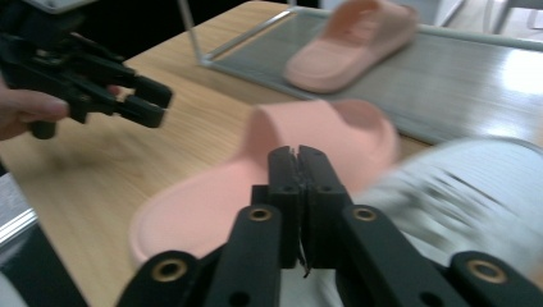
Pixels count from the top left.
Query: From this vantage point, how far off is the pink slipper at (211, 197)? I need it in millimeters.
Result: approximately 238 millimeters
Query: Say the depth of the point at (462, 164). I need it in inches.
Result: approximately 7.4 inches
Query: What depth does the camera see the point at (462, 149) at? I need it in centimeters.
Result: approximately 20.8 centimeters
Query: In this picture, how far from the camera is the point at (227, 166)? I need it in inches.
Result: approximately 10.2 inches
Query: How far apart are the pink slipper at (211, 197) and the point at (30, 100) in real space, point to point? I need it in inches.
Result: approximately 6.9 inches
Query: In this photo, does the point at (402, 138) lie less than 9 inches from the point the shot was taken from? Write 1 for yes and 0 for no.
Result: 0
